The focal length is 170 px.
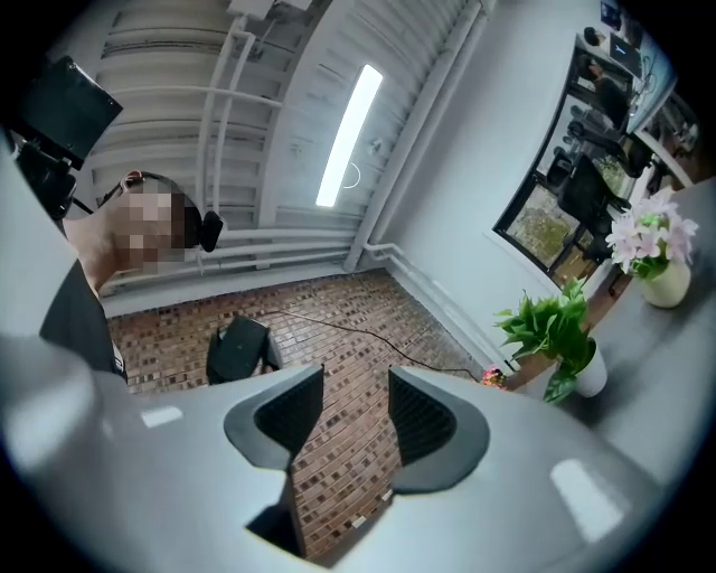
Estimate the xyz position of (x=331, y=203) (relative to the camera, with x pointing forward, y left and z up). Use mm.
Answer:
(1433, 228, 745)

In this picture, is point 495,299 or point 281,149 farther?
point 495,299

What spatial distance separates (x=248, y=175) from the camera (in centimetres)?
130.0

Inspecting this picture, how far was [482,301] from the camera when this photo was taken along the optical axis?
72.41 inches

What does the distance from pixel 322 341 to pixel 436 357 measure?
1.339 meters

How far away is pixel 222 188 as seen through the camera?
1.223m

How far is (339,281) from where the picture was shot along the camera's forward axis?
218.4 centimetres

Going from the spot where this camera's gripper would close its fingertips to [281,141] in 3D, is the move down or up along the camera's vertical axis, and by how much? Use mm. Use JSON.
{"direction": "up", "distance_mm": 1214}

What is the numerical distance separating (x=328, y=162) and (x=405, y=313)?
1916mm

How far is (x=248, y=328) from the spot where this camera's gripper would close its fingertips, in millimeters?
168

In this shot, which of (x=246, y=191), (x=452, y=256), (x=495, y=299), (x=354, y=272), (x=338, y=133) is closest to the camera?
(x=338, y=133)

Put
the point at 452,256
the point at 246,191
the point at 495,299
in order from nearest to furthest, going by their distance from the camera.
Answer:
the point at 246,191, the point at 495,299, the point at 452,256

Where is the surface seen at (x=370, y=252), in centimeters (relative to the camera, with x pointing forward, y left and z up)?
(236.0, -19.7, 46.9)

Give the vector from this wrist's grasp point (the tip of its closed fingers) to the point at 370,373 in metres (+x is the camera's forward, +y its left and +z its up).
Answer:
(1.272, -0.128, -0.713)

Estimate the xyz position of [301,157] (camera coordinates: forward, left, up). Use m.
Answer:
(1.471, 0.577, 1.336)

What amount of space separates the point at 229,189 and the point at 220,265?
0.745m

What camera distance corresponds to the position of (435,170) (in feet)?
6.446

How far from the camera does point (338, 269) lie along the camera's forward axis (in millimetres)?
2375

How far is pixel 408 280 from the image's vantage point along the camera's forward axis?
8.617 feet

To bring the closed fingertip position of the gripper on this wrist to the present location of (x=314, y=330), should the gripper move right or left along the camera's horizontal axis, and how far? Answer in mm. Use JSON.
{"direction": "left", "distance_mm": 378}

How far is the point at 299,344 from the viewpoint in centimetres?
133.9

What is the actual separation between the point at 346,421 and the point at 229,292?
1.503m

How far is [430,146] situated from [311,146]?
1.690m

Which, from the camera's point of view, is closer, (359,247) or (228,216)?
(228,216)

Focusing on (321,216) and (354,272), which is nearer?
(321,216)

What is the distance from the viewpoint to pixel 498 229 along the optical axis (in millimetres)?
1663

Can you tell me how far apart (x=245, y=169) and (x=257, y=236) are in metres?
0.682
